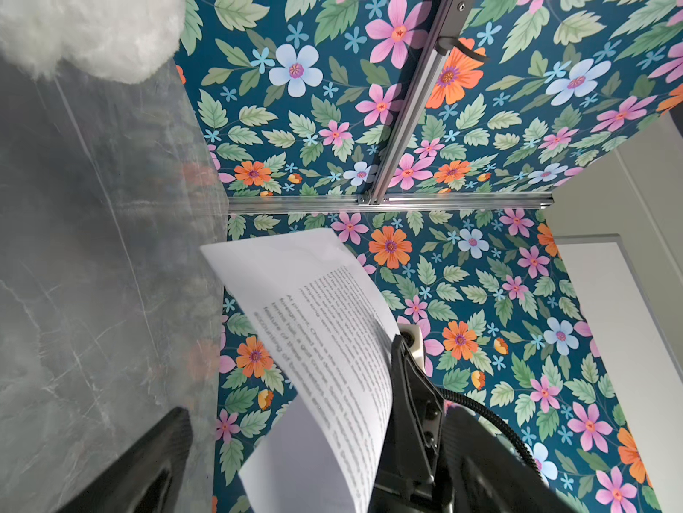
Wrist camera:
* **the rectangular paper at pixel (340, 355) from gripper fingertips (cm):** 5
